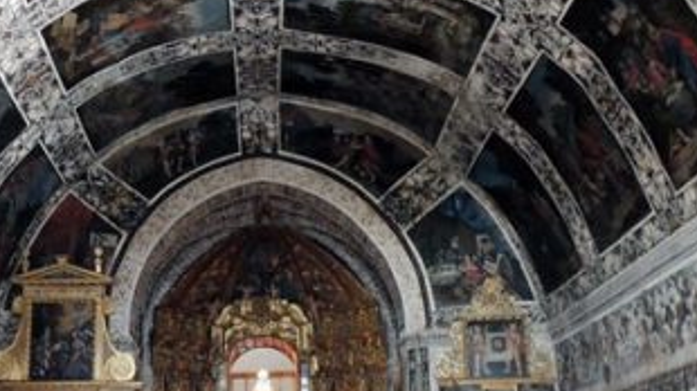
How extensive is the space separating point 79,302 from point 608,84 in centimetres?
937

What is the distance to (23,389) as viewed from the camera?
720 inches

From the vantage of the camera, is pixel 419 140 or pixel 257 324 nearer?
pixel 419 140

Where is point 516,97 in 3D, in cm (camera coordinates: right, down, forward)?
(224, -131, 1608)

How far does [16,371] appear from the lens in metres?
18.4

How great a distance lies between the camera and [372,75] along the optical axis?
1741 centimetres

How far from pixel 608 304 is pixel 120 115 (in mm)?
7732

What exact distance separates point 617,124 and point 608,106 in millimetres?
251

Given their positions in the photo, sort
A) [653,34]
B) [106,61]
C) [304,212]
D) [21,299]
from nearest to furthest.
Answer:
[653,34] → [106,61] → [21,299] → [304,212]

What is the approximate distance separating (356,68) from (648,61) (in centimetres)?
533

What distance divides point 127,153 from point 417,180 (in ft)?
16.2

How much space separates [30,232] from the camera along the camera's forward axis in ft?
62.1

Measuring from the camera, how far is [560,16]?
1362 cm

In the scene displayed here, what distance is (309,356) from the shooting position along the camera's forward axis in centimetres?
2484

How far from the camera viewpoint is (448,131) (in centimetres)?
1824

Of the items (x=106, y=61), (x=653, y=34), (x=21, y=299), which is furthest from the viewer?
(x=21, y=299)

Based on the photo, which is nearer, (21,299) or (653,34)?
(653,34)

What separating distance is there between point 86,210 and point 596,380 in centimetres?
867

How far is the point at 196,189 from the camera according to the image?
2063 cm

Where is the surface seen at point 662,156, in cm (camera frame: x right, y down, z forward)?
(360, -45, 1392)

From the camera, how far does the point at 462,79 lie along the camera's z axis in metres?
16.5

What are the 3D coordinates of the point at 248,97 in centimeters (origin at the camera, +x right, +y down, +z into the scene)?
(-161, -157, 1872)

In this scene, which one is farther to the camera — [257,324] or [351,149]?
[257,324]
